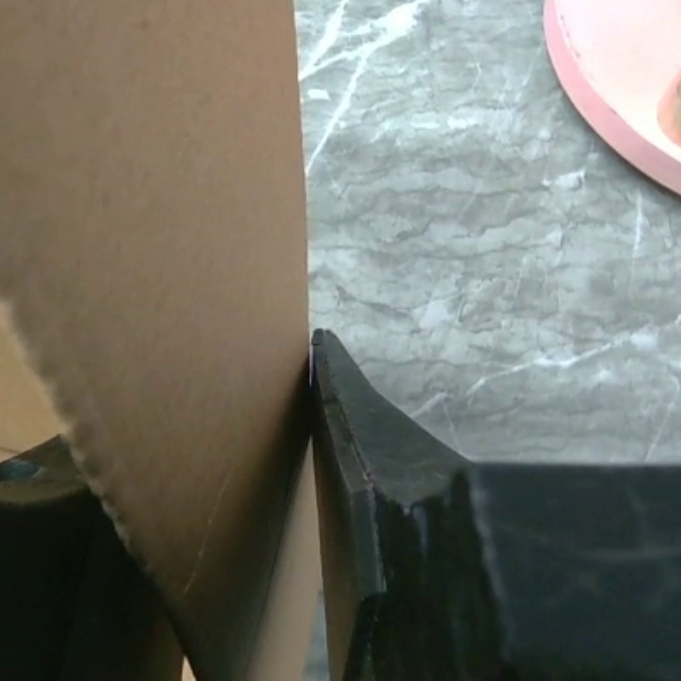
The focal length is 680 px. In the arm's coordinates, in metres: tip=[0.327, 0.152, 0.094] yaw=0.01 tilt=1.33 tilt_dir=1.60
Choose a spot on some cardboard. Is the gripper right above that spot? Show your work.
Cardboard: at (67, 28)
Spot straight below the gripper: (260, 348)
Gap right in the picture ≈ 0.000 m
Gap up in the picture ≈ -0.012 m, ignoring height (the point only appears above the landing spot because of the viewpoint)
Picture right, in the arm's axes = (cos(yaw), sin(yaw)) = (cos(0.01), sin(0.01)) = (1.000, 0.010)
Picture up, in the arm's axes = (-sin(yaw), cos(yaw)) = (-0.010, 1.000)
Move = gap right × picture right + gap up × picture up = 0.000 × (1.000, 0.010) + (-0.012) × (-0.010, 1.000) = (0.000, -0.012) m
Target = tip + move = (0.327, 0.152) + (0.000, -0.012) = (0.327, 0.140) m
Length of the move = √(0.000² + (-0.012)²) = 0.012 m
Lined up (within 0.02 m)? 0.012 < 0.02, so yes
